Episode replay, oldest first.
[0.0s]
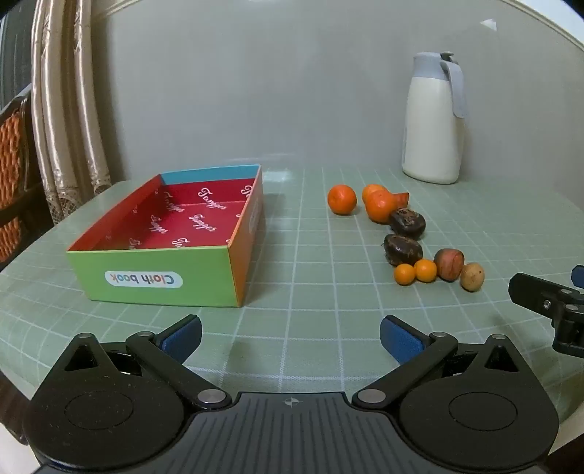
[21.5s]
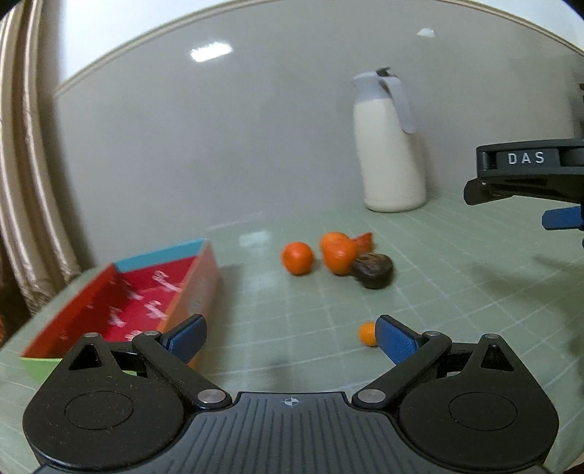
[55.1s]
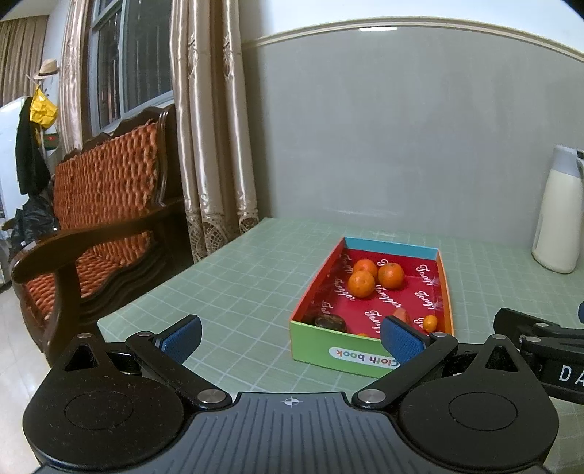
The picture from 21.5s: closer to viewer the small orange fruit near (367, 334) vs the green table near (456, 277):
The small orange fruit.
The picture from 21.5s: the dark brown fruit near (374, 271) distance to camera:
257 millimetres.
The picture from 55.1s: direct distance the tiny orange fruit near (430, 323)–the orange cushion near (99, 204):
1270 millimetres.
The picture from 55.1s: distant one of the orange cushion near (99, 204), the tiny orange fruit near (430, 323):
The orange cushion.
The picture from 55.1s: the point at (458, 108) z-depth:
478 millimetres.
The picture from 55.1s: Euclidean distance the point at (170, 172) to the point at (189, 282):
487 millimetres.
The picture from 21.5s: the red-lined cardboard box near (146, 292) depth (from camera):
364 millimetres.
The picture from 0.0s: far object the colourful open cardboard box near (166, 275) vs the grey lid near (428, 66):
The grey lid.
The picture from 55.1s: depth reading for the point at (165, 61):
1032 millimetres.
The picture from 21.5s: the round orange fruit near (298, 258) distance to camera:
316 millimetres.
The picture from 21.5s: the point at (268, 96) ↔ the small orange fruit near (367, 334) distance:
519 millimetres.
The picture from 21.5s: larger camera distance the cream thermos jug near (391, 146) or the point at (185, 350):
The cream thermos jug near (391, 146).
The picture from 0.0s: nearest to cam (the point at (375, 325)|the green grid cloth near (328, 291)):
The point at (375, 325).
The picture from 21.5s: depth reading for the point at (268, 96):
513 millimetres.
